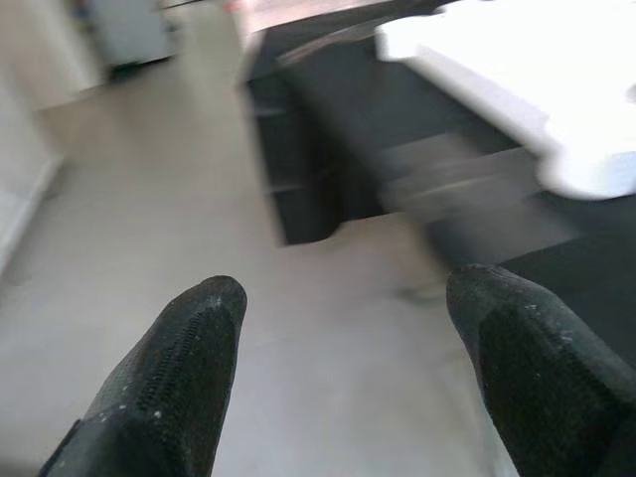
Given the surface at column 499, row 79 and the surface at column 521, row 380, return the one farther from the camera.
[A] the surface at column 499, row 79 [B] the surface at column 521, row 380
[A]
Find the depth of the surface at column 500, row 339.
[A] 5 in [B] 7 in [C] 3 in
[C]
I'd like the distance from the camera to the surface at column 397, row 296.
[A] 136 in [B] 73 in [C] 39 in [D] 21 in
[C]
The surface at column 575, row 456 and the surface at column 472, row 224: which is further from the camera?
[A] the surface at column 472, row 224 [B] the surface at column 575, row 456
[A]
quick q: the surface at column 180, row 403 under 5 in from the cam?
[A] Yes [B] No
[A]
